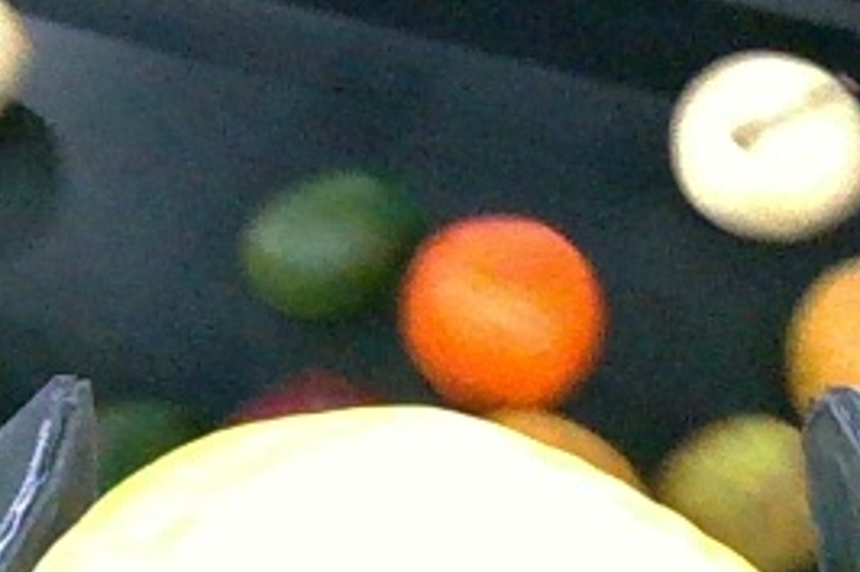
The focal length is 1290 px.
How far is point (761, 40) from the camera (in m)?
0.66
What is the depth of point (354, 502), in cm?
7.3
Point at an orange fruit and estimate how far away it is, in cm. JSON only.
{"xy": [505, 315], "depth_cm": 50.6}
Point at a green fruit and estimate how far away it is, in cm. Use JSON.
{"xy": [331, 240], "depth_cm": 55.6}
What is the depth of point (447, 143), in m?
0.66
